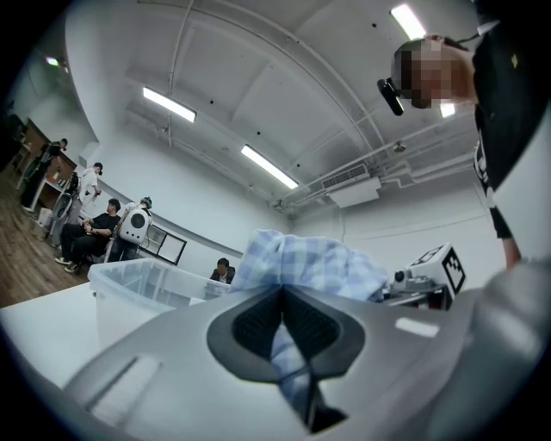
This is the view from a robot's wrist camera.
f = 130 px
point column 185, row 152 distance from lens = 8.6 feet
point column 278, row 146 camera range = 7.9 feet
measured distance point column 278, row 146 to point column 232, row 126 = 3.2 feet
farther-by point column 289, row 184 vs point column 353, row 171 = 1.8 feet
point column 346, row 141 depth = 6.3 feet
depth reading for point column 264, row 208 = 12.2 feet
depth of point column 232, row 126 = 6.6 feet
